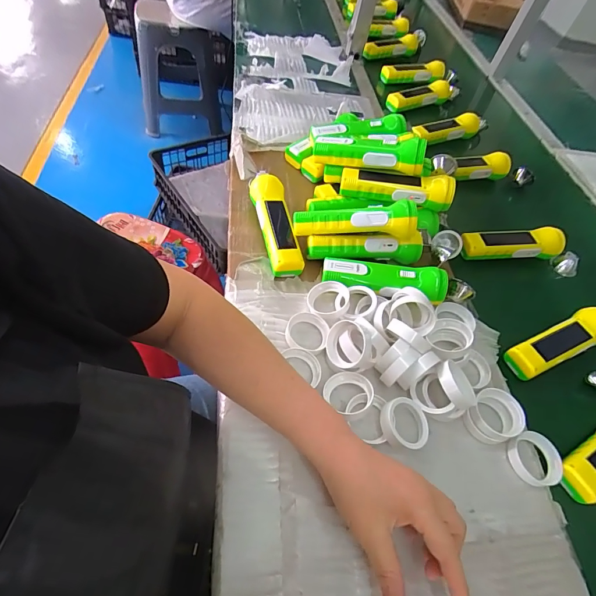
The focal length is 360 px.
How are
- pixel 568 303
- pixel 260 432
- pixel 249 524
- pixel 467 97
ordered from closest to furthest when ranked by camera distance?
pixel 249 524
pixel 260 432
pixel 568 303
pixel 467 97

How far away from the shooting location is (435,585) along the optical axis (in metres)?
0.306

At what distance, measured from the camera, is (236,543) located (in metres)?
0.314

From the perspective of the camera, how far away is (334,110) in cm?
70.1

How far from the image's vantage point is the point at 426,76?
0.765m

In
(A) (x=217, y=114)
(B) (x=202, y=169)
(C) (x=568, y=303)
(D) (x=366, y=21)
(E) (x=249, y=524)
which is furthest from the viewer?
(A) (x=217, y=114)

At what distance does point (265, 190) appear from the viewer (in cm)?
50.5

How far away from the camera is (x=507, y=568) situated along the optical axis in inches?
12.54

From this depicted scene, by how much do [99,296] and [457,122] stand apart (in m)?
0.698

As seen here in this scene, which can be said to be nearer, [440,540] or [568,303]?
[440,540]

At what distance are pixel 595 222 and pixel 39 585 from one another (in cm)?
80.9

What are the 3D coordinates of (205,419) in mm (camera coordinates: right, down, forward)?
(-131, 173, 514)

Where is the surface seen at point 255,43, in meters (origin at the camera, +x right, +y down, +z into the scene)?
(-0.091, -0.543, 0.771)

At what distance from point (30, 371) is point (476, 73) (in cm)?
106.2

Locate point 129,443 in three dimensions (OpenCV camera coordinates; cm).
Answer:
(-9.0, 7.8, 19.4)

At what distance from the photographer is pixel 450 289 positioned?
47.1 centimetres

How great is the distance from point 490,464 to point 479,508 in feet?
0.156

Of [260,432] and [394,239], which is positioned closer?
[260,432]

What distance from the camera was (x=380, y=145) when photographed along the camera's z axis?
0.484 meters

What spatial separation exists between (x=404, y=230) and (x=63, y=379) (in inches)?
15.81

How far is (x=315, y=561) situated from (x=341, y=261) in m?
0.323

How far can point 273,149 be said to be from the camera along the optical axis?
62.3 centimetres

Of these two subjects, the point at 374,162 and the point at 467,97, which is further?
the point at 467,97
